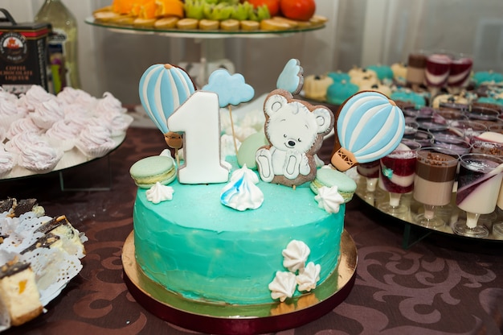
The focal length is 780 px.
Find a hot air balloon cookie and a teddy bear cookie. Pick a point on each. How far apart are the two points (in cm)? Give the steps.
Hot air balloon cookie: pixel (366, 130), depth: about 78.6 cm
Teddy bear cookie: pixel (292, 138), depth: about 77.2 cm
Offset across the image: about 7.6 cm
Depth offset = 78.6 - 77.2 = 1.4 cm
Straight-line distance = sqrt(offset across the image^2 + depth offset^2) = sqrt(7.6^2 + 1.4^2) = 7.7 cm
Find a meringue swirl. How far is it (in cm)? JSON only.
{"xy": [242, 191], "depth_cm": 74.1}
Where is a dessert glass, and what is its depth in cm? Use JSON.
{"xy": [434, 183], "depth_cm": 85.7}
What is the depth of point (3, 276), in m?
0.685
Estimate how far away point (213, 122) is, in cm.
75.1
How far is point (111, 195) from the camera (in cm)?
99.9
